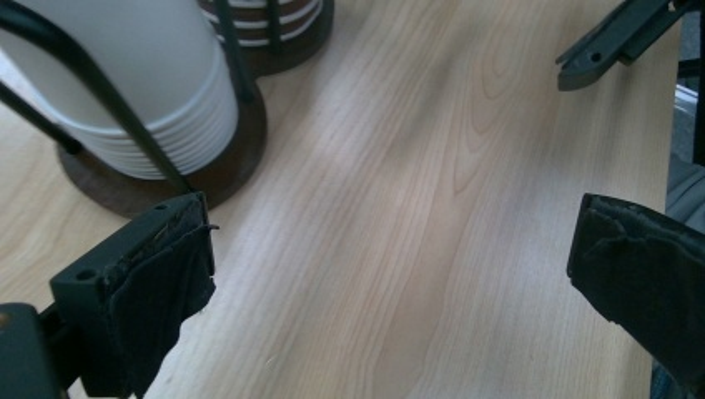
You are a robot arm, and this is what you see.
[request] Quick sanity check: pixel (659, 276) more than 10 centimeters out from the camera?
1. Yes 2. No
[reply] 2
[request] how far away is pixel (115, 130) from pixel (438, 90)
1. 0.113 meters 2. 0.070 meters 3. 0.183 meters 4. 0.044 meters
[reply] 3
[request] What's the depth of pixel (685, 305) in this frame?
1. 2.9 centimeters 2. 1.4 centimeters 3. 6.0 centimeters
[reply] 3
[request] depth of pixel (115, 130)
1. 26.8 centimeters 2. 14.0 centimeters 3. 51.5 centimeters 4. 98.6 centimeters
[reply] 2
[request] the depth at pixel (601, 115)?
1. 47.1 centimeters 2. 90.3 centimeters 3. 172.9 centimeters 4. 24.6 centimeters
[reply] 4
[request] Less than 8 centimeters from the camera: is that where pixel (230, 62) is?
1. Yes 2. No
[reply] 2
